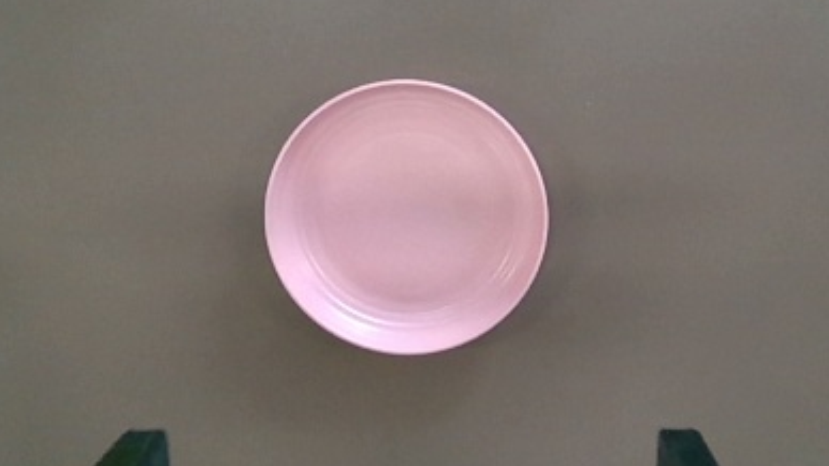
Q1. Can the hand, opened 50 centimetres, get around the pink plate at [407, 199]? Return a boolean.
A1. true

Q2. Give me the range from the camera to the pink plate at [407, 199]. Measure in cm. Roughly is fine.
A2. 60

